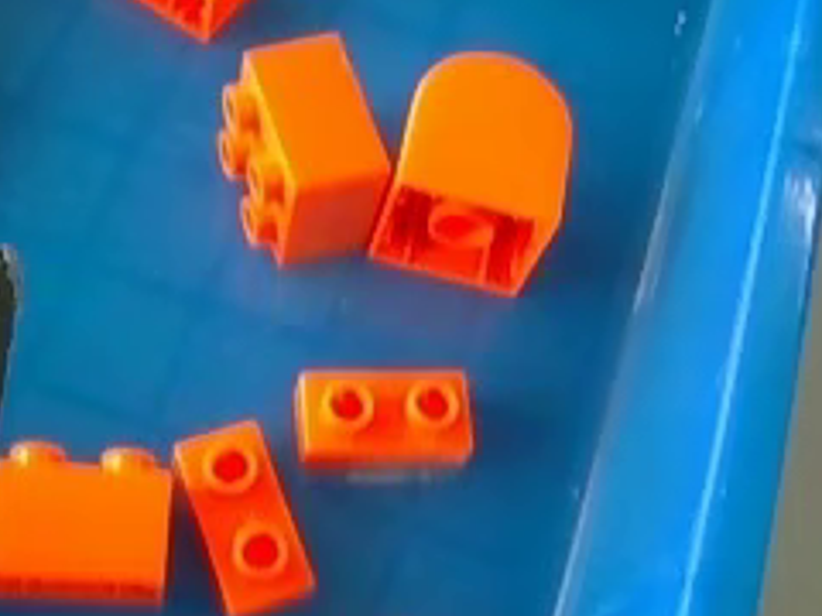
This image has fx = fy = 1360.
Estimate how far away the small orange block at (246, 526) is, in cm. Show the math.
Real size ≈ 2.9 cm
Opposite edges: (214, 431), (273, 606)
Size in pixels = √((273 − 214)² + (606 − 431)²) = 185 px
Depth = focal length × real size ÷ size in pixels = 1360 × 2.9 ÷ 185 = 21.3 cm
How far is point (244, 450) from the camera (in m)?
0.219
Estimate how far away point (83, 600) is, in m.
0.208
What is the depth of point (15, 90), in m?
0.260
